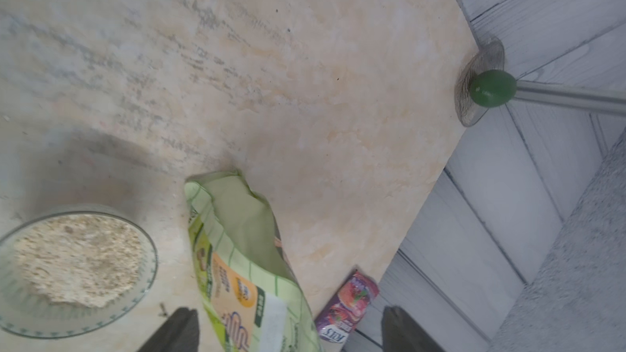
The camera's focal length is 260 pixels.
Please find the distance between the bowl seen at column 8, row 300 and the gripper's fingertips. No need to be exact. Tell me briefly.

Something like 247 mm.

